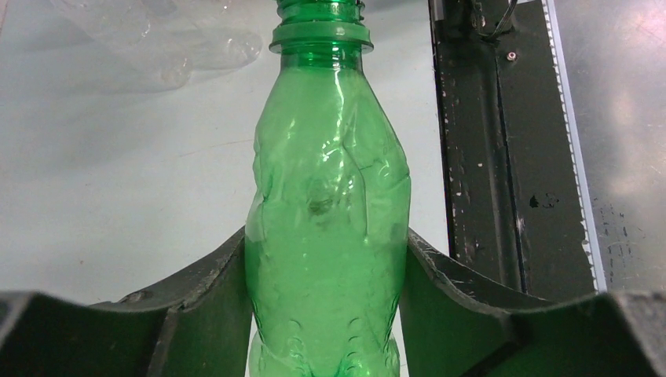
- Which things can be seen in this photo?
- A green plastic bottle, some clear plastic items, a white surface, dark gripper fingers and a black strip beside a grey surface.
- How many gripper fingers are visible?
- Two
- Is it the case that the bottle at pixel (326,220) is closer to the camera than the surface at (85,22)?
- Yes
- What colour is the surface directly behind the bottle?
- White
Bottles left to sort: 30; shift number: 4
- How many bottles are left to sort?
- There are 30 bottles left to sort.
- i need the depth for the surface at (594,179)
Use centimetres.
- 32.8 centimetres
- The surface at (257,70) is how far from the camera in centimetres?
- 44.4 centimetres
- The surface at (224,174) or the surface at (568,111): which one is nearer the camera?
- The surface at (568,111)
